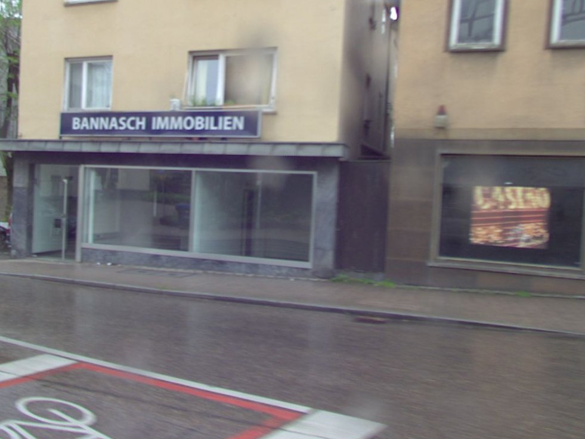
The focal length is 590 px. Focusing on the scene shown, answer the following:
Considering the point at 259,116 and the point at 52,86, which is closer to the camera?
the point at 259,116

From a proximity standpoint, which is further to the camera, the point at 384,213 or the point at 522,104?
the point at 384,213

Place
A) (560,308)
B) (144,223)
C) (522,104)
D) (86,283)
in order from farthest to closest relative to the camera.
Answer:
(144,223), (522,104), (86,283), (560,308)

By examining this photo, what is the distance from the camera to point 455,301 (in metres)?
10.5

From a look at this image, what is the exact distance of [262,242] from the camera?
721 inches

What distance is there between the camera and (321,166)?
12905 mm

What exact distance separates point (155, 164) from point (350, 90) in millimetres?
4846

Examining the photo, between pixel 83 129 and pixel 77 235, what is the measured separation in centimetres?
265

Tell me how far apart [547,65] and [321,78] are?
4175 mm

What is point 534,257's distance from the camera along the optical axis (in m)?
12.2

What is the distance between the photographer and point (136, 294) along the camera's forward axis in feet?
34.2

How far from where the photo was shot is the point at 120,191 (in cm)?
1593

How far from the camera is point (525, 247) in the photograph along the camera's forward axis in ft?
40.0

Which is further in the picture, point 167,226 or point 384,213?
point 167,226

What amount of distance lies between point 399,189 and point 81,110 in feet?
26.3

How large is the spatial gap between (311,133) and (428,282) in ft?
12.5

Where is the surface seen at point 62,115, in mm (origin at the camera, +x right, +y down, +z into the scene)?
(-5719, -2531, 14089)

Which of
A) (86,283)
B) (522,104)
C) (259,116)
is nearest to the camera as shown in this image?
(86,283)

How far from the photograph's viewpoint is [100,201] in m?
15.1

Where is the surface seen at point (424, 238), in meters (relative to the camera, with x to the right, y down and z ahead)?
(2.56, 0.37, 12.50)

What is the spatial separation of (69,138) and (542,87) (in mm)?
10258

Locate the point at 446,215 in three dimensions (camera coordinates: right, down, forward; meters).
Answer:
(2.98, -0.09, 12.52)

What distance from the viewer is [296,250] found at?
18.3 metres
